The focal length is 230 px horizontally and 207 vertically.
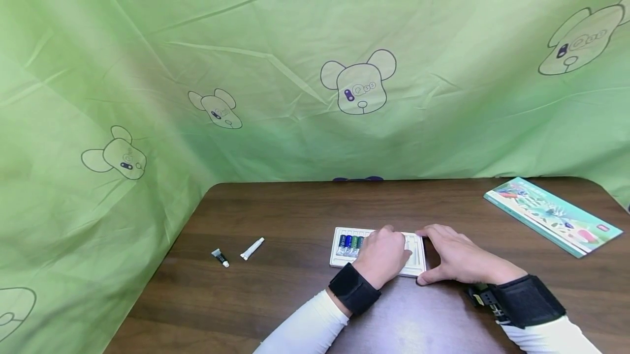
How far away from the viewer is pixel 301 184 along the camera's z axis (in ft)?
2.261

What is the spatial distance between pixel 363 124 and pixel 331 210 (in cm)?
26.0

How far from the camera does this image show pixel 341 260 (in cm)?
47.5

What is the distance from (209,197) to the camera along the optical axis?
0.719 metres

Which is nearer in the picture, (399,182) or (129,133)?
(129,133)

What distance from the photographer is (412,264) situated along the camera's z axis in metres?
0.444

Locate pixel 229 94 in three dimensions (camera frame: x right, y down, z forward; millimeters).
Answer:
(-165, -187, 468)

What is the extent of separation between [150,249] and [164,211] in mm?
106

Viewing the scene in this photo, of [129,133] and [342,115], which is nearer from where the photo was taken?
[342,115]

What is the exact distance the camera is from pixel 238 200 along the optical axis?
0.687 metres

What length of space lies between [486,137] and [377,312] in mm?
432

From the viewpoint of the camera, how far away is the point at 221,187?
2.468 feet

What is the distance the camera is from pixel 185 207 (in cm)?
64.0

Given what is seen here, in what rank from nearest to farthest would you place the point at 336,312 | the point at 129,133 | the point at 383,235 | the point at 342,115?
the point at 336,312 < the point at 383,235 < the point at 342,115 < the point at 129,133

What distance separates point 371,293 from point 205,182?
1.924 ft

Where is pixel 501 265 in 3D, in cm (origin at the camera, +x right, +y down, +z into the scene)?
(27.5, 14.4, 32.9)

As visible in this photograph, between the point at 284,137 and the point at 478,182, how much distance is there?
19.38 inches

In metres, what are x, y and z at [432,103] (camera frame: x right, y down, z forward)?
(0.210, -0.139, 0.394)

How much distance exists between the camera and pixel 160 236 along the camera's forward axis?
545mm

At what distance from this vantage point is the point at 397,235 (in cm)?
40.0

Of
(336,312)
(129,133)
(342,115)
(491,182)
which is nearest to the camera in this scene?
(336,312)

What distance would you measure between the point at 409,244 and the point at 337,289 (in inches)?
8.26

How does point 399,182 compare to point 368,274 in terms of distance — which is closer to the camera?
point 368,274
